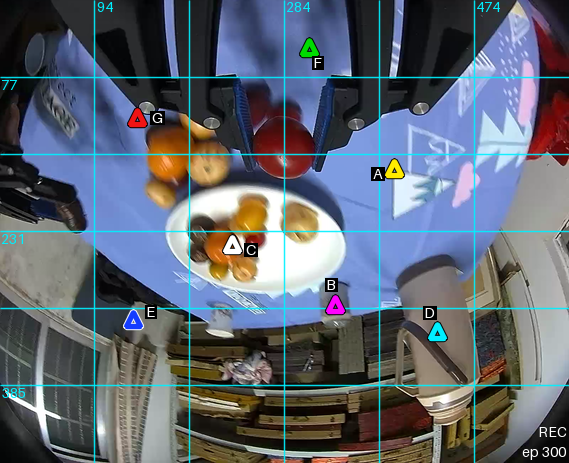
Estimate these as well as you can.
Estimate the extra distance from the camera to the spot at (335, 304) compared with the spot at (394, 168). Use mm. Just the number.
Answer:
183
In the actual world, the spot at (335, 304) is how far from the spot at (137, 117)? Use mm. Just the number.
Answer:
453
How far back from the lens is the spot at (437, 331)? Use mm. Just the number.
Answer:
302
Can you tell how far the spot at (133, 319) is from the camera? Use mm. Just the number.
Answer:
1245
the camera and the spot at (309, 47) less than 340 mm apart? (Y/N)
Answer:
Y
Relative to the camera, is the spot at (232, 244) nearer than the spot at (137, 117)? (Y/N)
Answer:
N
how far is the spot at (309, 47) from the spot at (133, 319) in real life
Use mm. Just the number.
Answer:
1829
